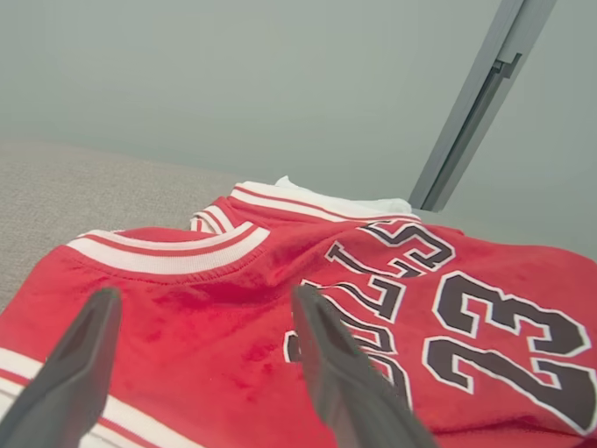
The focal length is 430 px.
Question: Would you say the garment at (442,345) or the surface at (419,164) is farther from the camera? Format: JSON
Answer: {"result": "surface at (419,164)"}

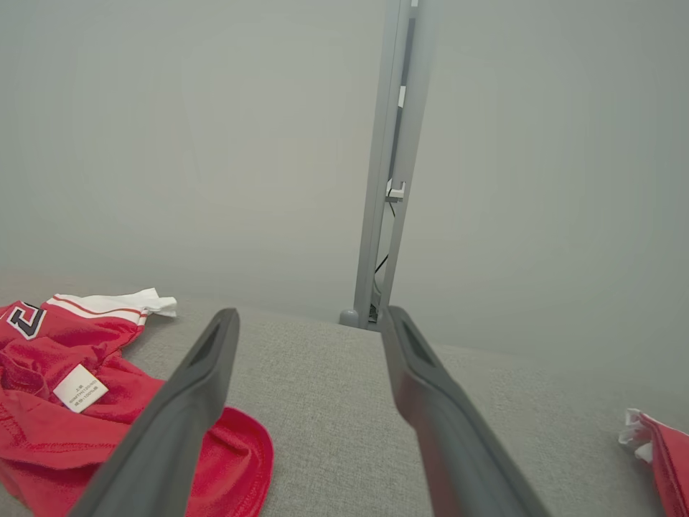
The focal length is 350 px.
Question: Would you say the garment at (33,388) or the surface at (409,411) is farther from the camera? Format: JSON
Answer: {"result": "garment at (33,388)"}

